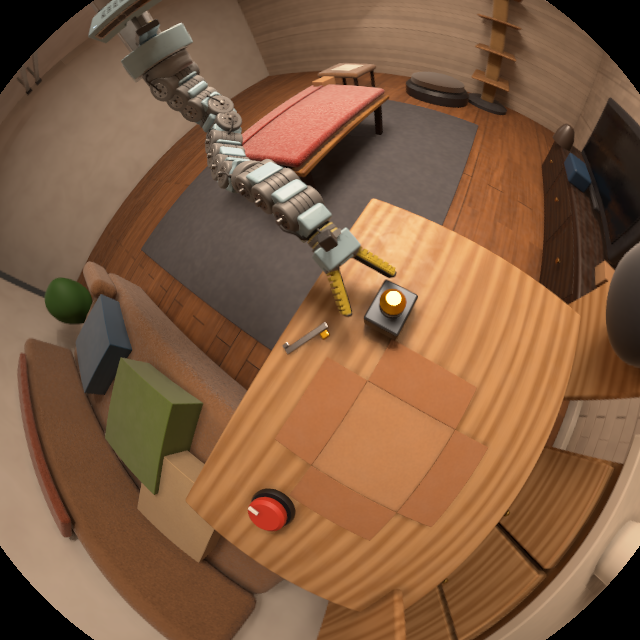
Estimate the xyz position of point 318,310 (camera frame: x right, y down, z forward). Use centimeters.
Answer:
(-0.3, -2.1, 53.2)

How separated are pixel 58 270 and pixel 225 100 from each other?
13.065 ft

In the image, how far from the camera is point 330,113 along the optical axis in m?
1.150

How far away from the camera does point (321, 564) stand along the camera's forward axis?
35.5cm

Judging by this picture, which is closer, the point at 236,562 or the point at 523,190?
the point at 236,562

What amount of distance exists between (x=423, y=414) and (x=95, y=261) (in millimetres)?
4028

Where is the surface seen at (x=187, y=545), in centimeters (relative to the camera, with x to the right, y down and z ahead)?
(-54.1, 92.0, 53.3)

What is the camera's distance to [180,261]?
5.401 ft

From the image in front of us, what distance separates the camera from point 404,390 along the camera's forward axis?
441mm

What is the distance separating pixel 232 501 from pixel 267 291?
3.720 feet

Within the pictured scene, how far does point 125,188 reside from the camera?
7.914 feet

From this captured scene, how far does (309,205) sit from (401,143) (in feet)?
6.163

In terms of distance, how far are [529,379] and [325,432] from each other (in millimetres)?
487

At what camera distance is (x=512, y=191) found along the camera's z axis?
124.7cm

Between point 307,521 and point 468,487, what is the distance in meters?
0.368

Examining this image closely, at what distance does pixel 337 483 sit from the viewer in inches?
16.27

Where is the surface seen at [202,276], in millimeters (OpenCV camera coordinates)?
(-847, -313, 1539)

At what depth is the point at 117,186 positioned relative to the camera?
7.444 feet

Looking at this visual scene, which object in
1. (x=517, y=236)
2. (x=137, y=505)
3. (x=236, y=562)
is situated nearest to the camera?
(x=236, y=562)

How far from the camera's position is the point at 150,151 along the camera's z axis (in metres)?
2.400

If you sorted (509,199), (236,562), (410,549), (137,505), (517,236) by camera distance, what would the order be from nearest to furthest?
1. (410,549)
2. (236,562)
3. (137,505)
4. (517,236)
5. (509,199)

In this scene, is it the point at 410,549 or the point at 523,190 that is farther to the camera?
the point at 523,190

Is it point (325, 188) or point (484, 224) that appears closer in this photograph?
point (484, 224)
